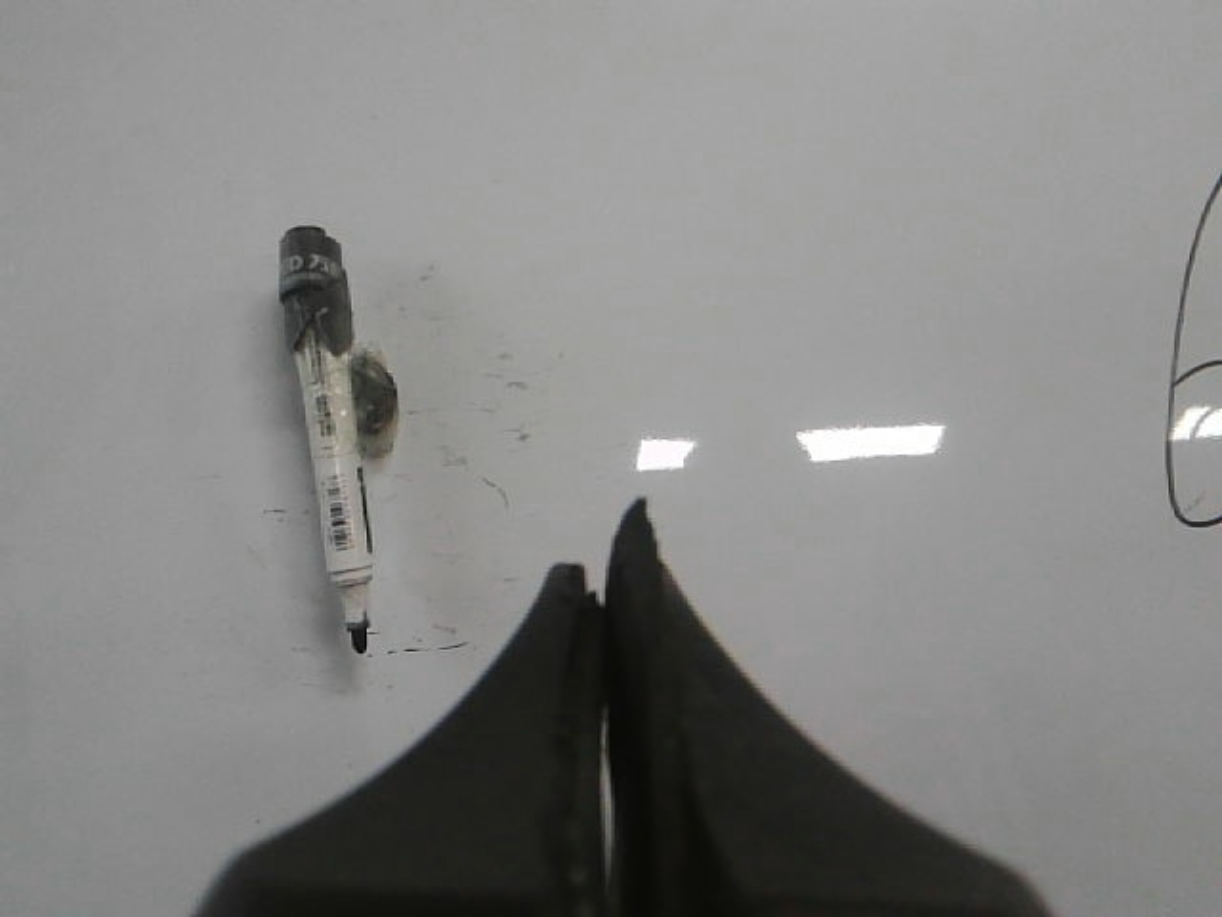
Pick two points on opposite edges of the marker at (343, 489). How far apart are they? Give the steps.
Real size ≈ 13.3 cm
Edge pixels: (303, 226), (366, 634)
Size in the image = √((366 − 303)² + (634 − 226)²) = 413 px
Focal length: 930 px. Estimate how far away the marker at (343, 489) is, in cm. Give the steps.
Distance from the camera = focal length × real size ÷ size in the image = 930 × 13.3 ÷ 413 = 29.9 cm
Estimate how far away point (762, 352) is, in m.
0.33
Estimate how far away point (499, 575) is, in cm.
32.3
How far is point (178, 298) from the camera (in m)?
0.33
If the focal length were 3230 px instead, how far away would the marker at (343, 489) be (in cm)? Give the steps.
Distance from the camera = focal length × real size ÷ size in the image = 3230 × 13.3 ÷ 413 = 104.0 cm
